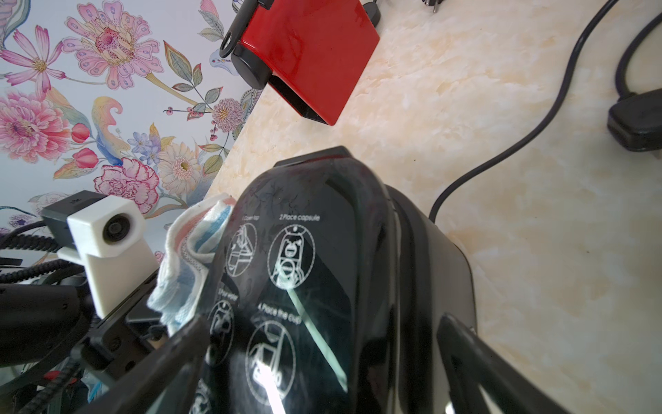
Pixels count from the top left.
> what's the forward distance to the cloth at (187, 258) from the fingertips along the tool axis
0.049 metres
> The red coffee machine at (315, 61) sideways from the fingers: how far?
left: 0.016 metres
> Would the gripper have to move left or right to meet the cloth?
left
> The red coffee machine: still ahead of the fingertips after they advance 0.8 metres in the direction they face? (Y/N)
N
> Would you say the end effector should go up or down, in its camera view, to point directly at the red coffee machine?
up
